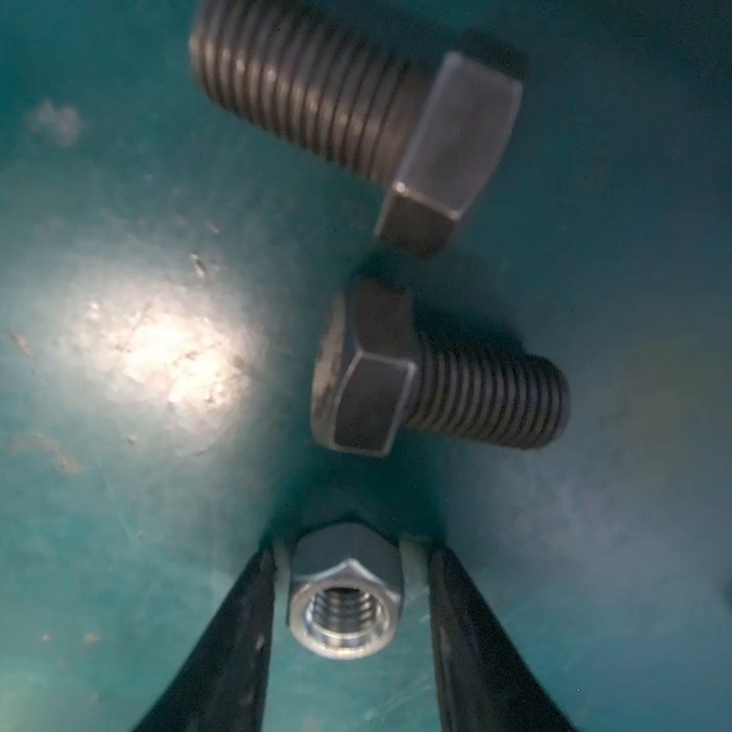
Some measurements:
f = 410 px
> how far left-right is the silver nut located at <344, 609> relative to the hand
A rough figure will do. Tell me briefly.
About 3 mm left, I think.
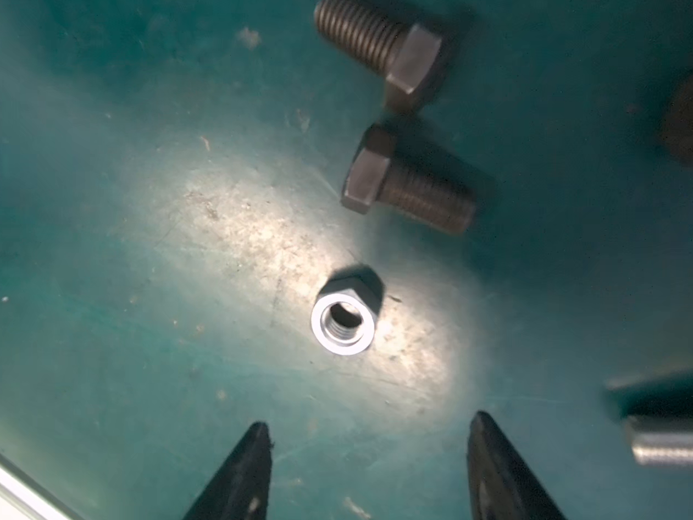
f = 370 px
> how far left-right is the nut located at <343, 322> relative to the hand
A rough figure will do. Tell me briefly.
About 8 mm left, I think.
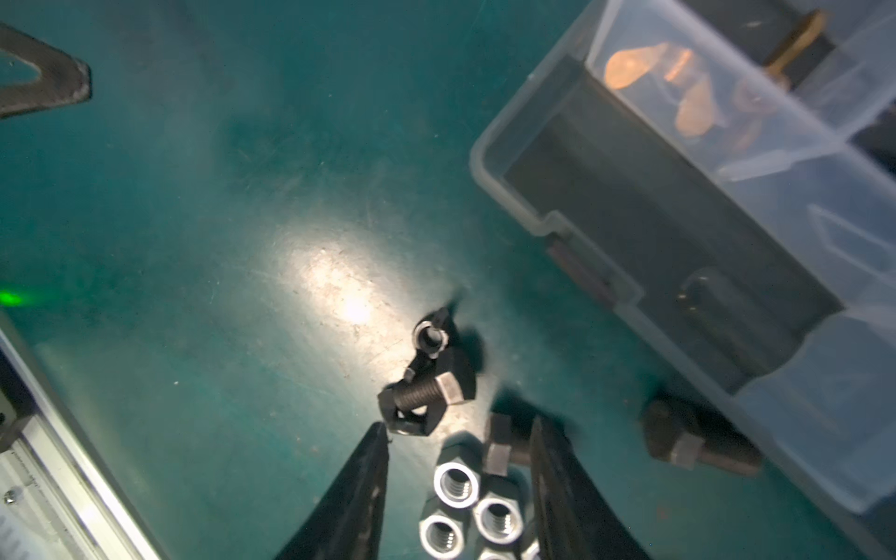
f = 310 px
> how far left-right is the short black hex-headed screws located at <425, 393> relative to the hand
A rough figure will do. Tell me briefly.
About 15 mm left, I think.
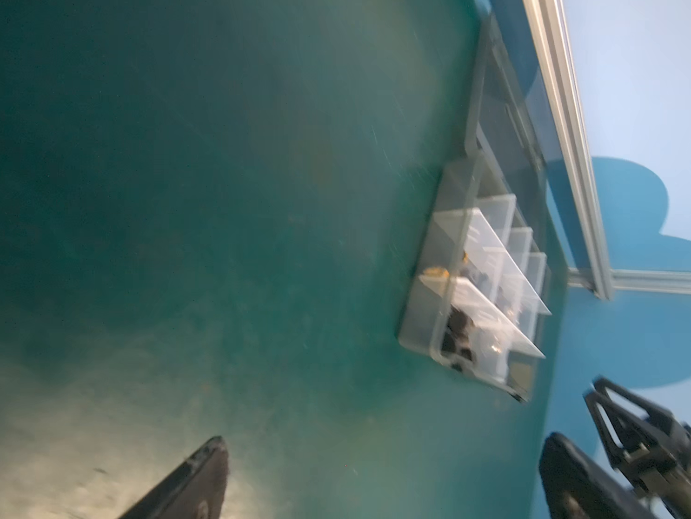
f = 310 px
> how far left-right is the box located at <421, 319> relative to the hand
A rough figure will do. Tell me briefly.
About 30 mm right, I think.
